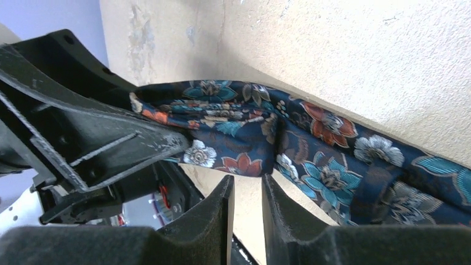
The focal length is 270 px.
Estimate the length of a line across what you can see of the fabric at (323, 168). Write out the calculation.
True size ≈ 5.2 cm
Opposite edges: (312, 199), (342, 117)
Size in pixels = √((342 − 312)² + (199 − 117)²) = 87 px
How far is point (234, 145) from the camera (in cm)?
16.9
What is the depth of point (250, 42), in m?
0.190
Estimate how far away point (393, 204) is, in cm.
12.3
